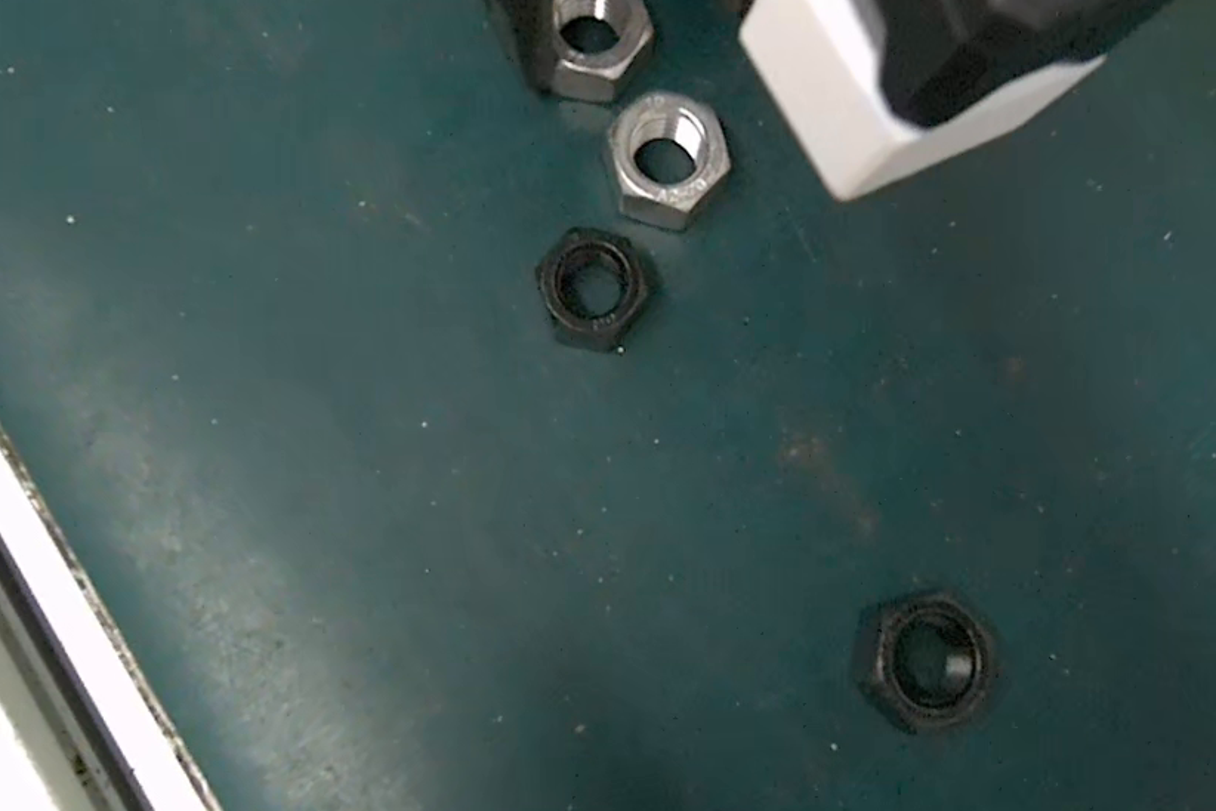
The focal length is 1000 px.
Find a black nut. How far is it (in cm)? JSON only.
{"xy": [923, 663], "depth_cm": 20.3}
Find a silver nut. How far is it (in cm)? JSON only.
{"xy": [676, 122], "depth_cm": 21.8}
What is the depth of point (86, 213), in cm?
20.6
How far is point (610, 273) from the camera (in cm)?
21.5
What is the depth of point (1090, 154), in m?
0.235
